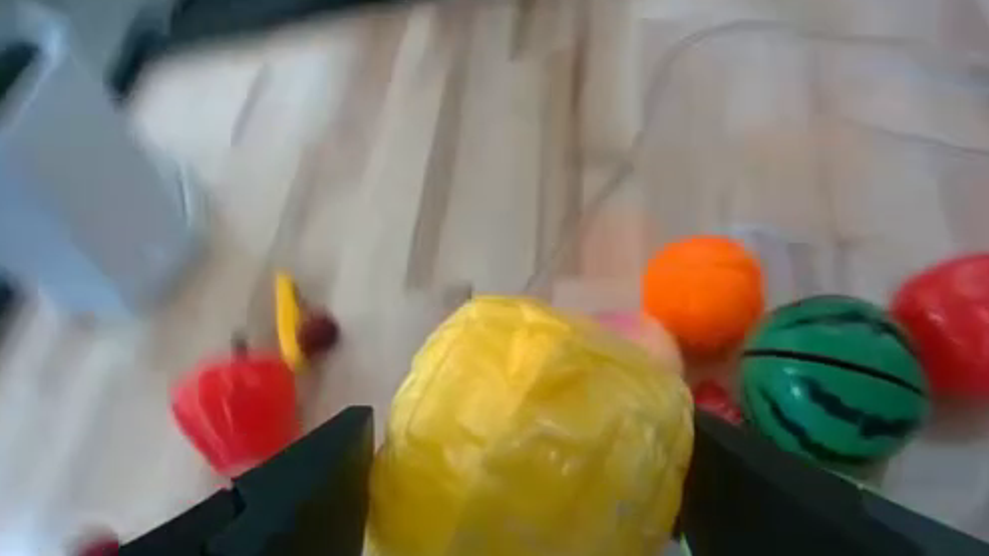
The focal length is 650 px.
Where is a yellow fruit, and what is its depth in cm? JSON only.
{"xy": [532, 458], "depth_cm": 8.3}
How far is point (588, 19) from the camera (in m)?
0.44
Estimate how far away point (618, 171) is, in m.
0.36
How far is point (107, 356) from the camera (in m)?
0.42
